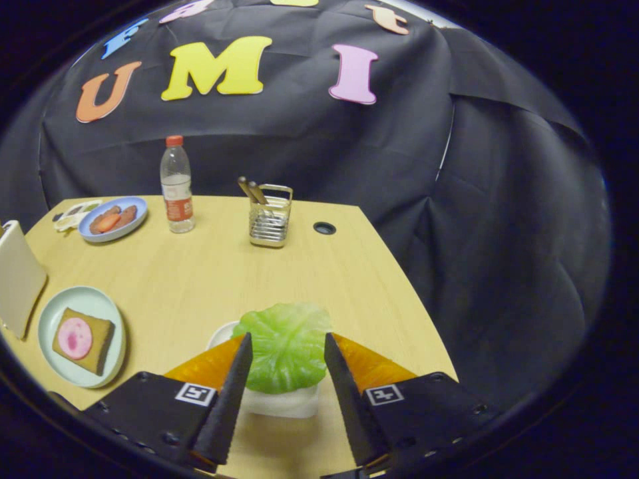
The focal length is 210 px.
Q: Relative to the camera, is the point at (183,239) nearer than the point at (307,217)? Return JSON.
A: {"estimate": true}
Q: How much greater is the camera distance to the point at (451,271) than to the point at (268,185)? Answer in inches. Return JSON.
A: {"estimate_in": 8.7}
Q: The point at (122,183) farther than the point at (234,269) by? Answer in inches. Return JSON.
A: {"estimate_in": 6.5}
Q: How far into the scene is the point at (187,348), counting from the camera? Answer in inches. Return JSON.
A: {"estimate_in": 7.6}
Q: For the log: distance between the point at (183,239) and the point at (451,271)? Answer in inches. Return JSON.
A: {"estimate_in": 32.5}
